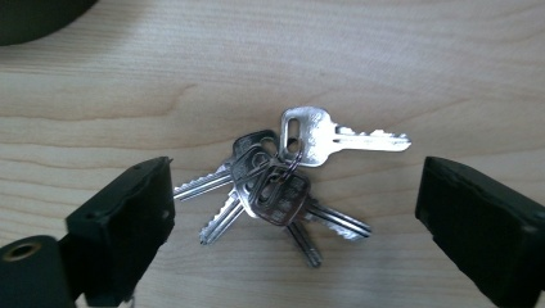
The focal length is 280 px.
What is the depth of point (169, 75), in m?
0.115
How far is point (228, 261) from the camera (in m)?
0.125
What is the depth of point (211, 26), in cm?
11.1
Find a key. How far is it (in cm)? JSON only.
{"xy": [328, 137], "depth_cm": 11.3}
